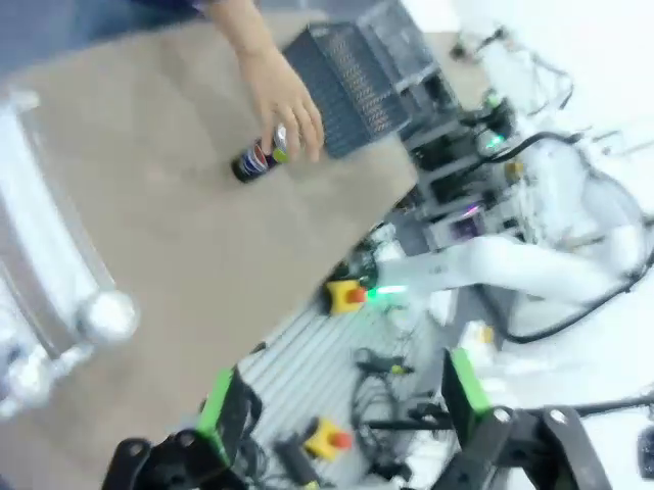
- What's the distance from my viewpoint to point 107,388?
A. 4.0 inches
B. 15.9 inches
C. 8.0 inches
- B
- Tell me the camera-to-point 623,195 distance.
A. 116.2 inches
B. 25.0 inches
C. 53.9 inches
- B
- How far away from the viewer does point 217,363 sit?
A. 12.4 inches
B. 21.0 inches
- B
